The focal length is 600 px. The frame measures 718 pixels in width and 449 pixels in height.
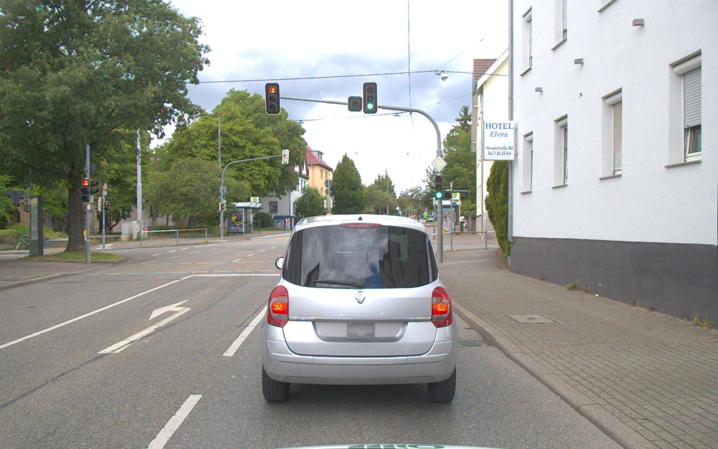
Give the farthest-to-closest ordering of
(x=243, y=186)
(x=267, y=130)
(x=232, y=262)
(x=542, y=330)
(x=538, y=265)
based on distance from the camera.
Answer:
(x=267, y=130) > (x=243, y=186) > (x=232, y=262) > (x=538, y=265) > (x=542, y=330)

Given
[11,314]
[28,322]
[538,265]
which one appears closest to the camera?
[28,322]

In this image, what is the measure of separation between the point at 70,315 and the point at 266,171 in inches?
2052

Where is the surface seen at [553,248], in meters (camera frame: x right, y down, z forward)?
(4.26, 0.59, 13.63)

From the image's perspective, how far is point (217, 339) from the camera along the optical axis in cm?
783

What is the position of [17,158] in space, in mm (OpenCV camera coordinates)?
(-12681, -2168, 22001)

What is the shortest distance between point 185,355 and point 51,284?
11013 mm

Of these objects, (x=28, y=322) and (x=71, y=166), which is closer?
(x=28, y=322)

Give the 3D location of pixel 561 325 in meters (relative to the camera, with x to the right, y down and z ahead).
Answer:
(2.72, 1.38, 8.37)

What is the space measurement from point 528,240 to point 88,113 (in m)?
16.1

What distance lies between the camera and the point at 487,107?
131 ft

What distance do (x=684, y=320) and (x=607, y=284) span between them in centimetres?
263

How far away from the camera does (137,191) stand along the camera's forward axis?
55753mm

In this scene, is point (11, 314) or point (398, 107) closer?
point (11, 314)

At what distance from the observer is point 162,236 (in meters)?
49.7

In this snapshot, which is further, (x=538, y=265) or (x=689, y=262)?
(x=538, y=265)

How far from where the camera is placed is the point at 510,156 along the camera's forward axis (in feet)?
52.8

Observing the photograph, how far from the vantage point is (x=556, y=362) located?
642 centimetres

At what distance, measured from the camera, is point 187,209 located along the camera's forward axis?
160 ft

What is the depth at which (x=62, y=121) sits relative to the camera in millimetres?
23634

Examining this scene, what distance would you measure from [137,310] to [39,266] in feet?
44.7

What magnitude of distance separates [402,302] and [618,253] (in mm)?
7107

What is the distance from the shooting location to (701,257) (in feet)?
26.8
